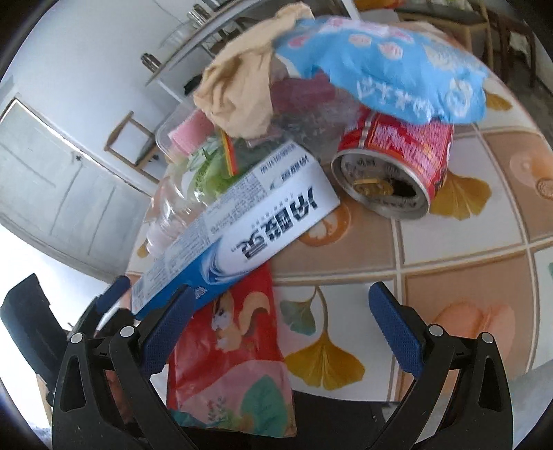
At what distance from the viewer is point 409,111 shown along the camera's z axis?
0.07 m

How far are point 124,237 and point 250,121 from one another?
192.9cm

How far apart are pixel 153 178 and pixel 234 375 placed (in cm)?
164.2

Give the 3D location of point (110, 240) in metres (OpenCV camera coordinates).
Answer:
(-1.466, 0.106, 1.366)

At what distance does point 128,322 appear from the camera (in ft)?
0.36

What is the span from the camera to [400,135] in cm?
7.7

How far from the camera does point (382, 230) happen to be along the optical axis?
4.96 inches

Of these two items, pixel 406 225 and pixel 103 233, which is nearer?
pixel 406 225

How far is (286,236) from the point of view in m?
0.15

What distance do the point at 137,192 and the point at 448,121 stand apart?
6.777 ft

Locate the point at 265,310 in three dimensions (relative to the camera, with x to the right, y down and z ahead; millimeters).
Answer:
(-11, 55, 136)

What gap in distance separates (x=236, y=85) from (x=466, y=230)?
0.619 ft

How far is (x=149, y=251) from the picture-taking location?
196mm

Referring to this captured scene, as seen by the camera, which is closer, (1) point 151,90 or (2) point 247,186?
(2) point 247,186

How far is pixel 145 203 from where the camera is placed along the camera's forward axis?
1.65 m

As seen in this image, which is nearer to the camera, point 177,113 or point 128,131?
point 177,113

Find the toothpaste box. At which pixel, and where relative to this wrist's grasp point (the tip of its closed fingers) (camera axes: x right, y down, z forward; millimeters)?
[242,228], offset (-26, -36, 1)

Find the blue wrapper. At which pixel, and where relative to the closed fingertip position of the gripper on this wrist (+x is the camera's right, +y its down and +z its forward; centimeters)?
(391, 62), offset (4.5, -10.7, -6.7)

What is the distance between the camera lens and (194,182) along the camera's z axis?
163 millimetres
